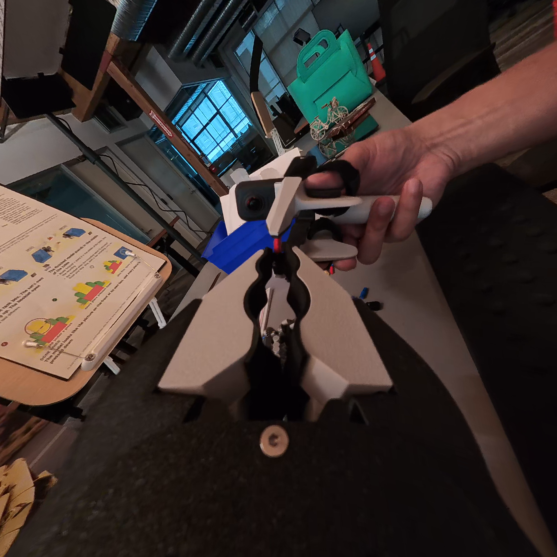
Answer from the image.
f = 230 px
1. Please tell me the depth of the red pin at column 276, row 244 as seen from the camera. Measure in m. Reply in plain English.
The depth of the red pin at column 276, row 244 is 0.138 m.
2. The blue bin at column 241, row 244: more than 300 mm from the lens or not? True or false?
true
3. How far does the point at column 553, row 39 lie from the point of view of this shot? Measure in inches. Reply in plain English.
From where the picture was taken, the point at column 553, row 39 is about 69.9 in away.
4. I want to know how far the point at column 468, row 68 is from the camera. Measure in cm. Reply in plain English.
From the lens, the point at column 468, row 68 is about 67.4 cm away.
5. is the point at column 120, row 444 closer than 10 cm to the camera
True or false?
true
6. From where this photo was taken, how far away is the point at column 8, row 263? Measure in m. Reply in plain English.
The range from the camera to the point at column 8, row 263 is 0.405 m.
